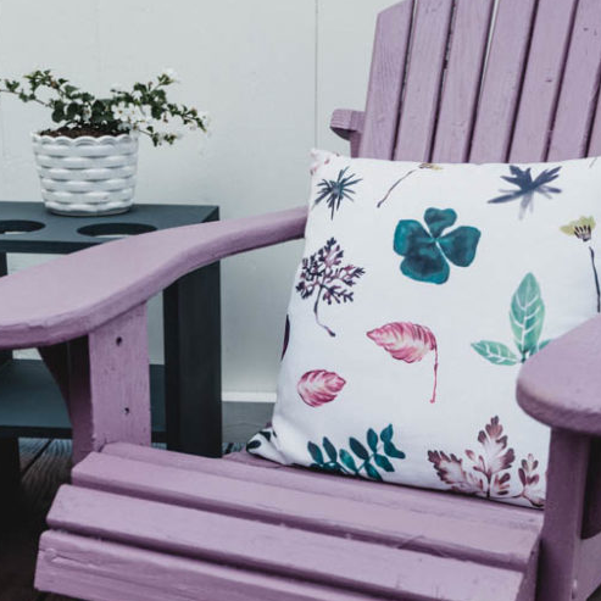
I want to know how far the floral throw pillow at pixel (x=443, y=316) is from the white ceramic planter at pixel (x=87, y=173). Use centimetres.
About 71.9 cm.

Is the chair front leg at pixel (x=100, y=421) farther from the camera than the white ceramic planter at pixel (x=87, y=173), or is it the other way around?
My answer is the white ceramic planter.

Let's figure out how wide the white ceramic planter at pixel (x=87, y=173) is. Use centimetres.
I'd say 14.8 cm.

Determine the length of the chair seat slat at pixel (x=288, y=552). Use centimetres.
close to 50.4 cm

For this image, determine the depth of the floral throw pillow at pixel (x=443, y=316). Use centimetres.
The camera is 204.7 cm from the floral throw pillow at pixel (x=443, y=316).

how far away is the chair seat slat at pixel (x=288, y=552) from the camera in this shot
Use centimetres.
176.1 cm, roughly.

